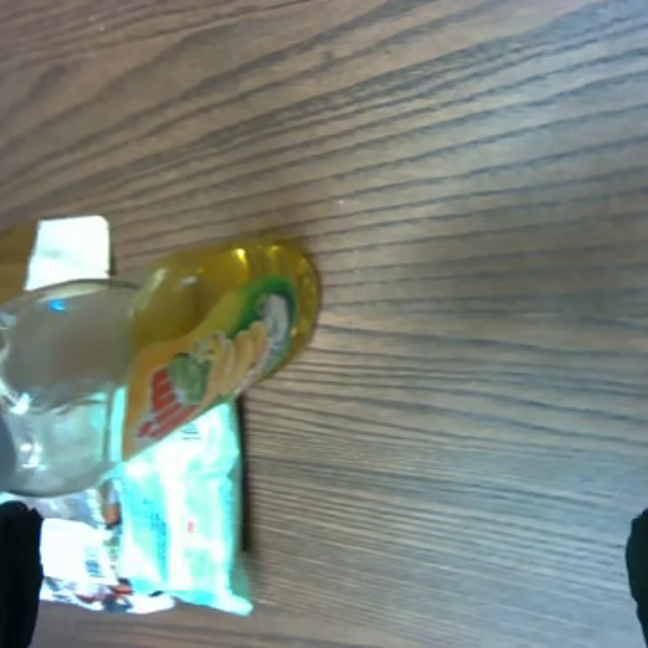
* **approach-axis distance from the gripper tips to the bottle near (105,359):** 63 mm
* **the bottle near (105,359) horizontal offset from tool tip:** left by 64 mm
